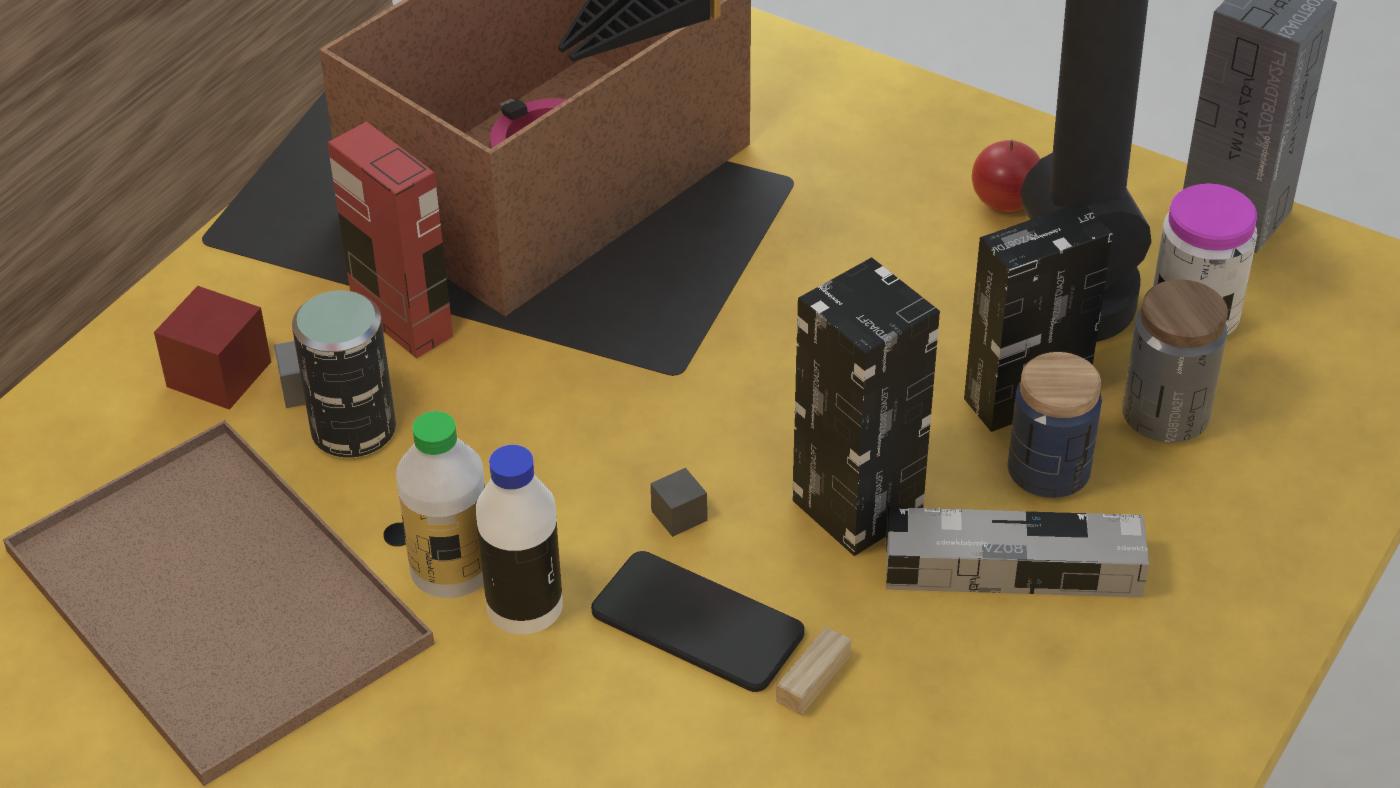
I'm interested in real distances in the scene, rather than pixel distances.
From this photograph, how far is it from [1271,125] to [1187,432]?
27.0 centimetres

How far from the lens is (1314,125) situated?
3157 millimetres

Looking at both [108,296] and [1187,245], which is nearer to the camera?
[1187,245]

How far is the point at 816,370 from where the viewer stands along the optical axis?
167.6cm

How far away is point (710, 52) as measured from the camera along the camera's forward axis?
1.98 metres

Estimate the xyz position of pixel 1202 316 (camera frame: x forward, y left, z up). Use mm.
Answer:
(1768, -373, 58)

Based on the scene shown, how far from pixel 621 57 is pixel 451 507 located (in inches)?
24.86

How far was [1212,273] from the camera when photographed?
6.095 ft

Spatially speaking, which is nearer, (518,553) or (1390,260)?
(518,553)

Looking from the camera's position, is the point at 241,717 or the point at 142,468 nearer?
the point at 241,717

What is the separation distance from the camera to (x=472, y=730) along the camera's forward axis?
1648 millimetres

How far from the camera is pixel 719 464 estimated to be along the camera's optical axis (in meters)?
1.83

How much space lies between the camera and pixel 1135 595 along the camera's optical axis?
172.5 cm

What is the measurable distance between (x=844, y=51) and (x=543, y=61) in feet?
0.92

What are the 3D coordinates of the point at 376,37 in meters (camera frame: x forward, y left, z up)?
(1.961, 0.267, 0.294)

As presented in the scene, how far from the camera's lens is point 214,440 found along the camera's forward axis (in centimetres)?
184.5

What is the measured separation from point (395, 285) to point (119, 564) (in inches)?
12.03

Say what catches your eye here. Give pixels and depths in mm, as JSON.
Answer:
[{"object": "jar", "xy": [1210, 243], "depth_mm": 1841}]
